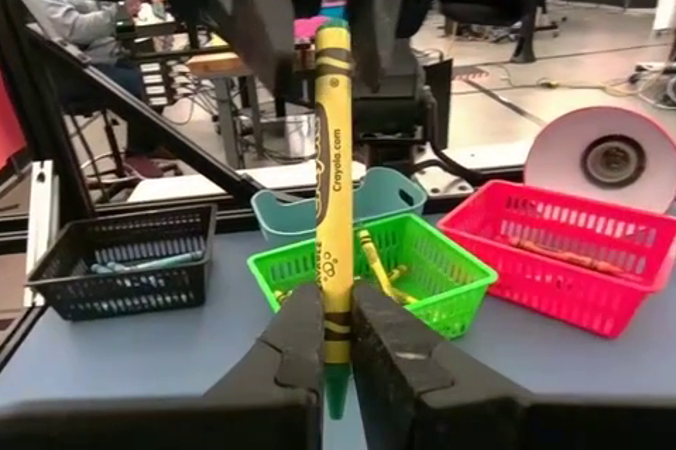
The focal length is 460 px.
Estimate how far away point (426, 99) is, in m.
0.459
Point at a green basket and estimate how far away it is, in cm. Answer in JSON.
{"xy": [443, 299], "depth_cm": 30.2}
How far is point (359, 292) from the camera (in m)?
0.099
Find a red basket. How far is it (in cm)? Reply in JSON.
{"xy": [628, 239], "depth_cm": 37.5}
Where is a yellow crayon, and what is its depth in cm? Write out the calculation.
Position in the image: (335, 264)
Edges: (333, 20), (335, 363)
Apparent size = √((335 − 333)² + (363 − 20)²) = 343 px
Actual size ≈ 7.9 cm
Distance = focal length × actual size ÷ apparent size = 460 × 7.9 ÷ 343 = 10.6 cm
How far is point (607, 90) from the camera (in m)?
3.243
